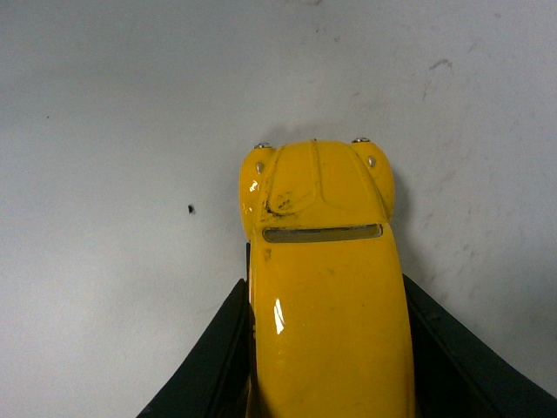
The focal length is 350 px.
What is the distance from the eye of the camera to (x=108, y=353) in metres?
0.11

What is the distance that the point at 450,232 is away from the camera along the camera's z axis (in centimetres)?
11.8

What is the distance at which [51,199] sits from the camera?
0.12m

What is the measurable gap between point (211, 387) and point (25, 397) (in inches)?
3.26

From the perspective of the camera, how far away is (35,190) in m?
0.12

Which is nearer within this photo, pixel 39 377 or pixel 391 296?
pixel 391 296

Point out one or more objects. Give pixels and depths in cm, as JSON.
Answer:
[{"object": "toy", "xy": [325, 288], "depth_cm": 8.1}]

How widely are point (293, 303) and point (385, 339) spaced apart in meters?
0.02

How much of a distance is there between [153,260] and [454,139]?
0.12m

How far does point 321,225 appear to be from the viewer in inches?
3.54

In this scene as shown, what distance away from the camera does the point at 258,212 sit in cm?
9.3

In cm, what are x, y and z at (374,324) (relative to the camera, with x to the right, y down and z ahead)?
(2.2, 2.5, 7.8)

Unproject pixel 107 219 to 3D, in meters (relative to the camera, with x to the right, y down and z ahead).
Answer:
(-0.060, 0.002, 0.120)

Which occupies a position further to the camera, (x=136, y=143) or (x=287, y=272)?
(x=136, y=143)

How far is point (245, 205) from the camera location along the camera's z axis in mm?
100

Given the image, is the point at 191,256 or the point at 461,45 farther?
the point at 461,45

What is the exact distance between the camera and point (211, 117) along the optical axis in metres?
0.13
